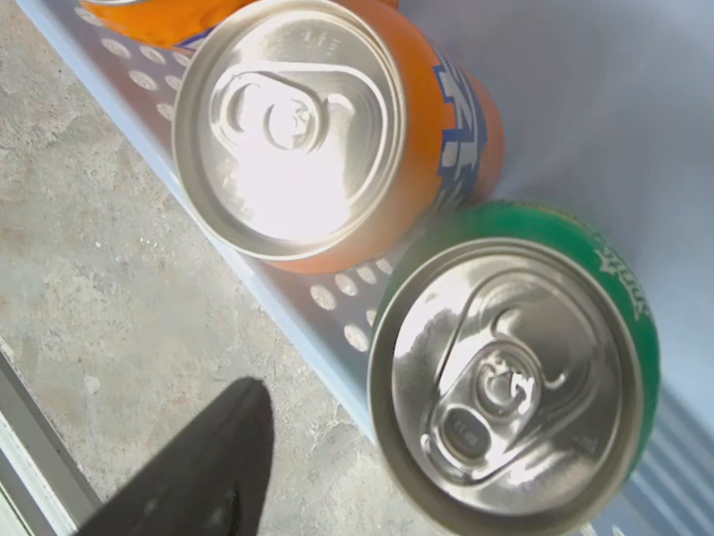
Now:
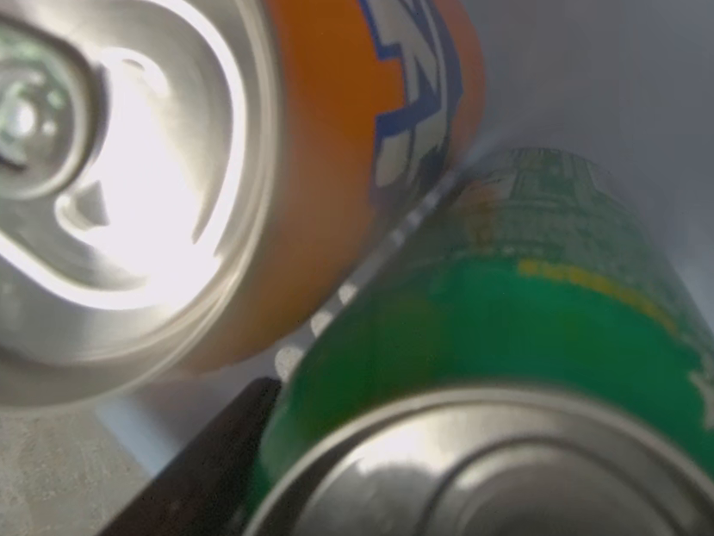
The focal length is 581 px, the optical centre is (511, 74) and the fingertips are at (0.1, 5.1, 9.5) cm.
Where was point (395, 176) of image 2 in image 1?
[450, 164]
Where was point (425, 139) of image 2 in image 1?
[465, 155]
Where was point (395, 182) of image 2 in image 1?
[450, 168]
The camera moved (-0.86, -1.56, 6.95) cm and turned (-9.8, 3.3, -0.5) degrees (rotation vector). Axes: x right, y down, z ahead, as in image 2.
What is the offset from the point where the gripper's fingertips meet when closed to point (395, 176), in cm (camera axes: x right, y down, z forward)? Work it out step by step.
In image 1: (450, 164)
Lens distortion: small
Corrected for the turn = (450, 164) rotated by (9.8, -3.3, 0.5) degrees = (416, 64)
Shift in y = 64 - 176 = -112 px
Pixels from centre = 64 - 74 = -10 px
Depth = (focal length × move down - pixels from centre × move ahead) / shift = (581 × (-1.56) - (-10) × 6.95) / (-112) = (-906.36 - (-69.5)) / (-112) = -836.86 / (-112) = 7.5 cm
Right of the camera = (x - centre x) × depth / focal length = (395 - 511) × 7.5 / 581 = -1.5 cm
Down from the camera = (y - centre y) × depth / focal length = (176 - 74) × 7.5 / 581 = 1.3 cm
Offset = (right, down, depth) - fingertips = (-1.5, 1.3, 7.5) - (0.1, 5.1, 9.5) = (-1.6, -3.8, -2.0) cm
If I closed now, would that point be between the fingertips? no
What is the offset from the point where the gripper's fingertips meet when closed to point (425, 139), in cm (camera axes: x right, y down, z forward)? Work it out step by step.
In image 1: (465, 155)
Lens distortion: small
Corrected for the turn = (465, 155) rotated by (9.8, -3.3, 0.5) degrees = (431, 55)
Shift in y = 55 - 139 = -84 px
Pixels from centre = 55 - 74 = -19 px
Depth = (focal length × move down - pixels from centre × move ahead) / shift = (581 × (-1.56) - (-19) × 6.95) / (-84) = (-906.36 - (-132.05)) / (-84) = -774.31 / (-84) = 9.2 cm
Right of the camera = (x - centre x) × depth / focal length = (425 - 511) × 9.2 / 581 = -1.4 cm
Down from the camera = (y - centre y) × depth / focal length = (139 - 74) × 9.2 / 581 = 1.0 cm
Offset = (right, down, depth) - fingertips = (-1.4, 1.0, 9.2) - (0.1, 5.1, 9.5) = (-1.5, -4.1, -0.3) cm
If I closed now, would that point be between the fingertips? no
